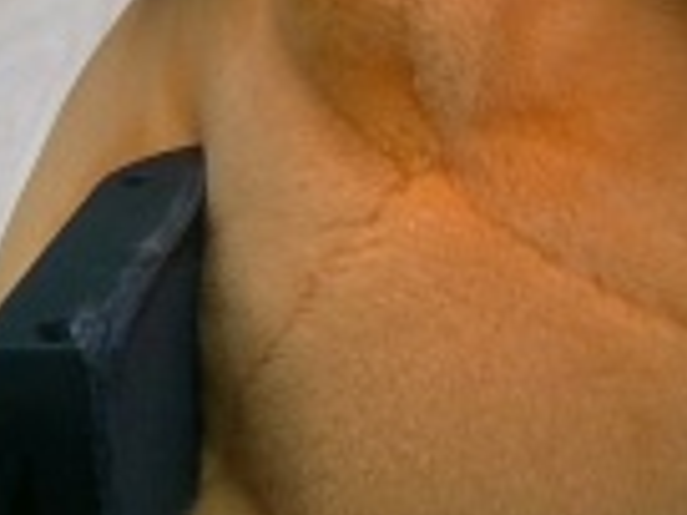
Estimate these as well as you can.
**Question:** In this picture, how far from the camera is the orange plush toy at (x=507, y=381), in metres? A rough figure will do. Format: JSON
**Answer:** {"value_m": 0.08}

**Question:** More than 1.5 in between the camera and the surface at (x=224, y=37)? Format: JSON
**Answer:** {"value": true}

